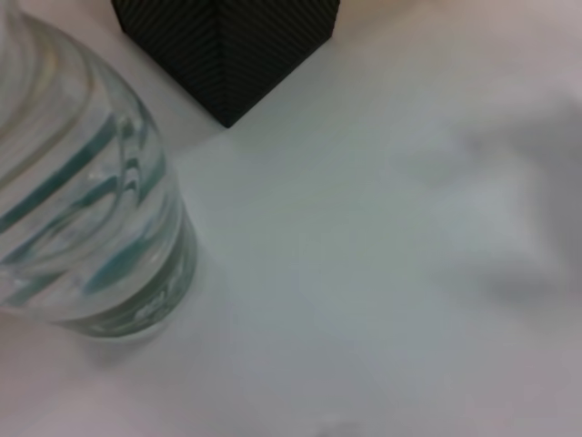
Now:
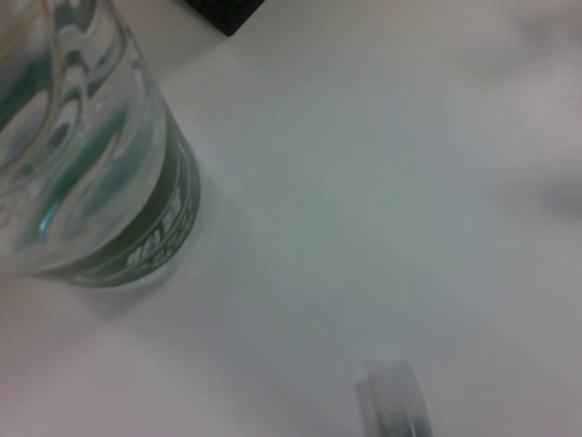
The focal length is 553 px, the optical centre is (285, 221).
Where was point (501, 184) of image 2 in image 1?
[451, 267]
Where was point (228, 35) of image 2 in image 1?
[227, 127]
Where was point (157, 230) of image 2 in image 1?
[163, 291]
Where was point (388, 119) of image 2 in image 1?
[359, 206]
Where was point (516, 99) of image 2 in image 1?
[465, 196]
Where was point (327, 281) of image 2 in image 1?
[300, 343]
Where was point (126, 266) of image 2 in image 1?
[133, 319]
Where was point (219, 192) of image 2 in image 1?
[211, 259]
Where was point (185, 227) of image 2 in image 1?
[183, 289]
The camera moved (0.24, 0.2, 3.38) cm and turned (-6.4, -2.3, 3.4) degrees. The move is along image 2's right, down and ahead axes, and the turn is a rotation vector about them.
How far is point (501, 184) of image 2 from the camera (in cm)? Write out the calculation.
Match in image 1: (451, 267)
Lens distortion: small
Corrected for the turn = (451, 267) rotated by (6.4, 2.3, -3.4) degrees = (476, 195)
Parallax in x = 476 - 501 = -25 px
Pixels from centre = 476 - 285 = 191 px
Depth = (focal length * move right - pixels from centre * move ahead) / parallax = (553 * 0.24 - 191 * 3.38) / (-25) = (132.72 - 645.58) / (-25) = -512.86 / (-25) = 20.5 cm
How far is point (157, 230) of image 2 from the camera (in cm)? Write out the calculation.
Match in image 1: (163, 291)
Lens distortion: small
Corrected for the turn = (163, 291) rotated by (6.4, 2.3, -3.4) degrees = (189, 235)
Parallax in x = 189 - 157 = 32 px
Pixels from centre = 189 - 285 = -96 px
Depth = (focal length * move right - pixels from centre * move ahead) / parallax = (553 * 0.24 - (-96) * 3.38) / 32 = (132.72 - (-324.48)) / 32 = 457.2 / 32 = 14.3 cm
